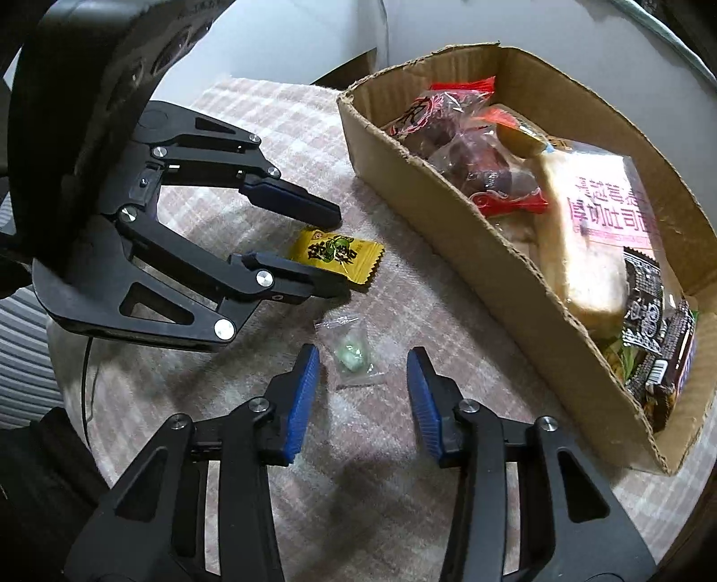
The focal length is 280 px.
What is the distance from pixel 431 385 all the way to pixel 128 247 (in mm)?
120

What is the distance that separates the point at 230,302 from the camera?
0.10 m

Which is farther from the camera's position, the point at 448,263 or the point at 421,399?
the point at 448,263

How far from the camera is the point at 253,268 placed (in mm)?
107

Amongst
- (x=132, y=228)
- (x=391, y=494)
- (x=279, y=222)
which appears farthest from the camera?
(x=279, y=222)

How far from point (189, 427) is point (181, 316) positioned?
0.04 m

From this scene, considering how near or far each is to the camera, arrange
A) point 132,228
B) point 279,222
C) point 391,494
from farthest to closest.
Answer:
point 279,222
point 391,494
point 132,228

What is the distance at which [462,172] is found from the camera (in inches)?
4.91

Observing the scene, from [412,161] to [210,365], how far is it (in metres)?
0.15

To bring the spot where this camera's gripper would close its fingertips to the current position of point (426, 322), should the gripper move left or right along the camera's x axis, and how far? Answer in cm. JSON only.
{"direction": "right", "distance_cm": 3.2}

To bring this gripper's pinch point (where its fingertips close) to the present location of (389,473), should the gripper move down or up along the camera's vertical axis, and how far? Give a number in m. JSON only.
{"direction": "down", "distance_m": 0.056}

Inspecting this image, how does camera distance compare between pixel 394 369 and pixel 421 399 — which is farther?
pixel 394 369

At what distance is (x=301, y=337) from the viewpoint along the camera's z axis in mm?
142

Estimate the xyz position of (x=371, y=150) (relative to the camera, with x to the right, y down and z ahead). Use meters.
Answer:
(0.005, -0.062, 0.120)

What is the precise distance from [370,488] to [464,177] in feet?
0.53

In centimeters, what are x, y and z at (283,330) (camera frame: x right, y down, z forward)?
(-4.1, 2.6, 14.4)

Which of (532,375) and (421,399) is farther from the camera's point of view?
(532,375)

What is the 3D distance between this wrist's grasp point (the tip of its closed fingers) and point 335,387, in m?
0.02

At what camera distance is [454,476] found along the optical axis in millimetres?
105

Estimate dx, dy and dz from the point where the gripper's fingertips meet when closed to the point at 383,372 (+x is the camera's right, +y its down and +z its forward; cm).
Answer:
(1.1, 0.7, 0.1)

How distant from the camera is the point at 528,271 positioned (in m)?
0.07

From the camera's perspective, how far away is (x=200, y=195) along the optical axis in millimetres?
195

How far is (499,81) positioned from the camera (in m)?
0.16

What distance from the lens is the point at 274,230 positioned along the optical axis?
16.9cm

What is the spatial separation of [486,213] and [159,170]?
0.508 ft

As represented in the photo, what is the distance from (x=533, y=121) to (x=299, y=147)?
0.644ft

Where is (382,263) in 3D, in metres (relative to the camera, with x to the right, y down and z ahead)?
(0.012, -0.010, 0.150)
